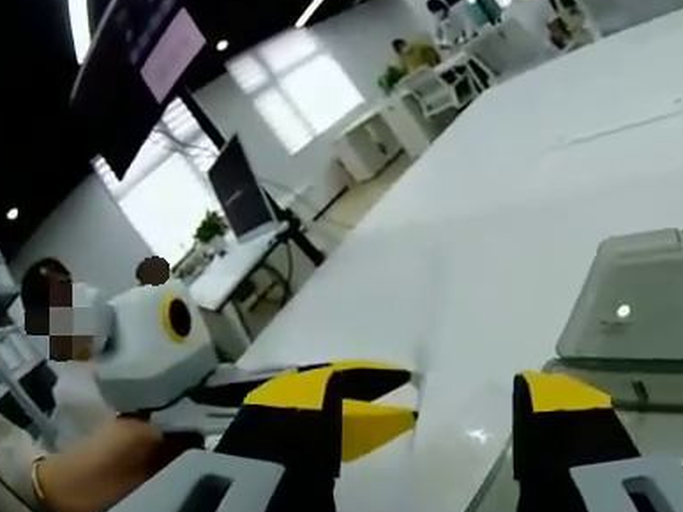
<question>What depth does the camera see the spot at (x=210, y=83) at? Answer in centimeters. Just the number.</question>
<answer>467.1</answer>
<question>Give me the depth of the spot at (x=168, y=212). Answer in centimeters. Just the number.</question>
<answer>445.9</answer>
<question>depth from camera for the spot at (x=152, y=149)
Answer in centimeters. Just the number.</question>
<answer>438.7</answer>
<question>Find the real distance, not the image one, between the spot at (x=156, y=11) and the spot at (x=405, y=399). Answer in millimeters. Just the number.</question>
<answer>894</answer>
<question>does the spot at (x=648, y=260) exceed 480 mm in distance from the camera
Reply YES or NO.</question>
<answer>NO</answer>
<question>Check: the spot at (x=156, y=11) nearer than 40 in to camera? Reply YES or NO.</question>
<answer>YES</answer>
